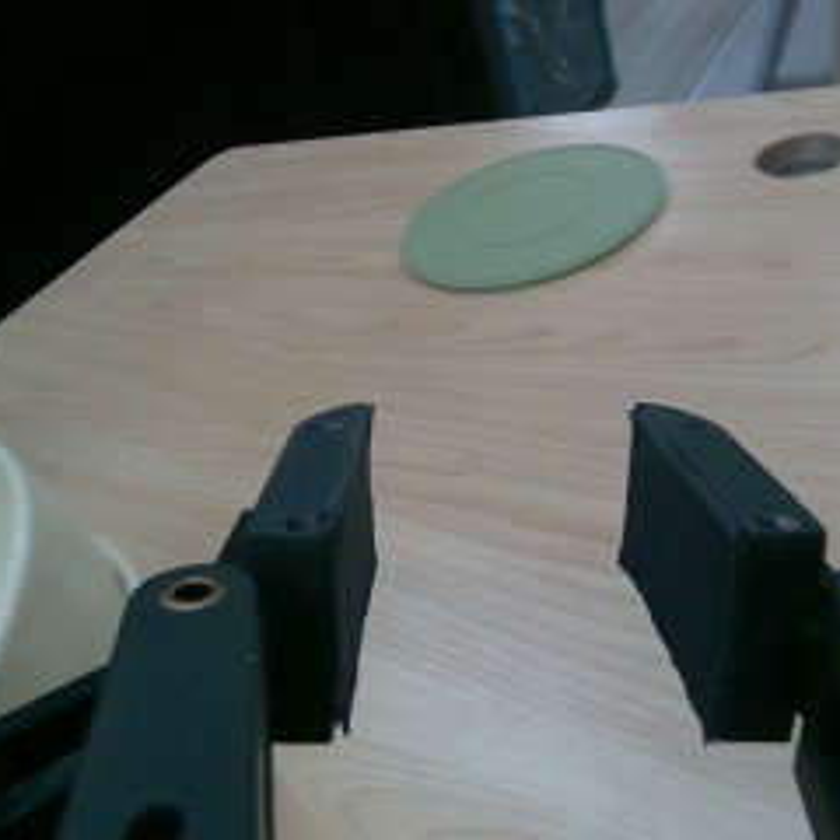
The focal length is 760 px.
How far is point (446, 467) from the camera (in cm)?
32.2
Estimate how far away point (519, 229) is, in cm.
44.0
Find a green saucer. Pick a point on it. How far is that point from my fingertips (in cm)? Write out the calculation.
Where the fingertips would meet: at (499, 463), depth ~ 11.2 cm
Green saucer: at (558, 204), depth ~ 44.7 cm
Forward = object depth - fingertip depth = 44.7 - 11.2 = 33.5 cm
Right of the fingertips ~ 6.1 cm
Down from the fingertips ~ -13.3 cm
Straight-line distance = sqrt(forward**2 + right**2 + down**2) = sqrt(33.5**2 + 6.1**2 + (-13.3)**2) = 36.6 cm
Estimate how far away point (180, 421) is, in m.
0.415
